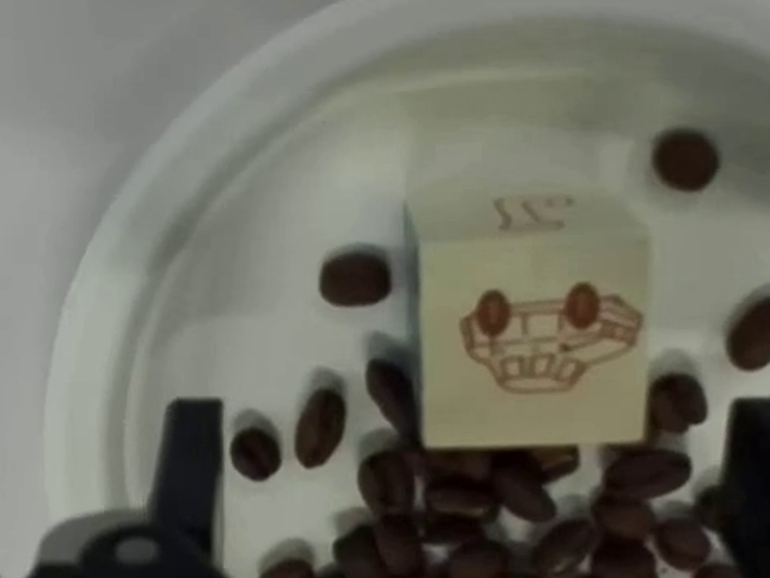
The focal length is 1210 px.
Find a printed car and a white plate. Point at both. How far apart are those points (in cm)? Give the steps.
Printed car: at (535, 338), depth ≈ 15.8 cm
White plate: at (91, 323), depth ≈ 18.6 cm
Gap across the image ≈ 6.2 cm
Depth gap = 18.6 − 15.8 = 2.8 cm
Straight-line distance = √(gap across the image² + depth gap²) = √(6.2² + 2.8²) = 6.8 cm
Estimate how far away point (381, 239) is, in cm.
18.5
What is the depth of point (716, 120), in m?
0.176
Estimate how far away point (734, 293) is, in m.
0.184
